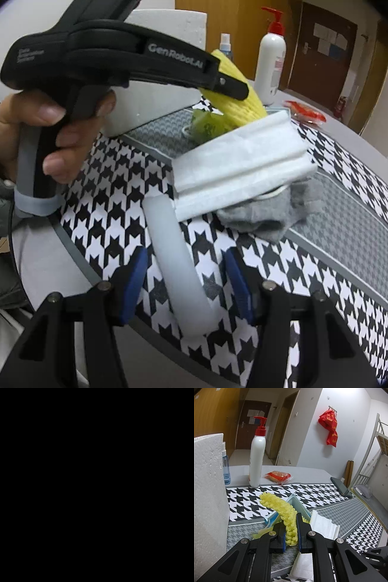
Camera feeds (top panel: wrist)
(1) I'd like to know the distance between the folded white pleated cloth at x=242, y=164 and the crumpled grey fabric at x=272, y=215. Tell me briefly.
Solution: About 43 mm apart.
(2) Need the camera-distance difference: the spot at x=213, y=102 minus the crumpled grey fabric at x=272, y=215. Answer in a sentence.
Solution: That's about 26 mm.
(3) Please tell me the depth of the folded white pleated cloth at x=242, y=164 as seen from the camera. Tell me briefly.
Solution: Roughly 130 mm.
(4) For my depth test, please say which of the spot at x=153, y=223 and the spot at x=310, y=107 is the farther object. Answer in a sentence.
Solution: The spot at x=310, y=107 is further.
(5) the depth at the pale translucent foam strip at x=177, y=260? Answer in a sentence.
Solution: Its depth is about 115 mm.
(6) Pick the nearer of the spot at x=97, y=287 and the spot at x=328, y=265. Answer in a sentence.
Solution: That would be the spot at x=97, y=287.
(7) Please report the distance between the lens and the houndstooth-patterned worktop at x=320, y=283. Tell me briefly.
Solution: Roughly 109 mm.
(8) How far from the camera would you say the spot at x=208, y=279 is? Tell me briefly.
Solution: Close to 115 mm.
